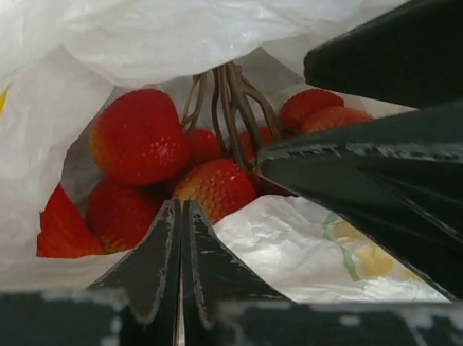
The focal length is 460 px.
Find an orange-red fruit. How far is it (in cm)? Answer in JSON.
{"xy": [139, 138], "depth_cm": 17.5}
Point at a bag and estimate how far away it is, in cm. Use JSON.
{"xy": [154, 5], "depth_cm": 13.0}
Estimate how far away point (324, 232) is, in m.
0.18
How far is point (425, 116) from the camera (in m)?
0.10
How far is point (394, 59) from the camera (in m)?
0.15
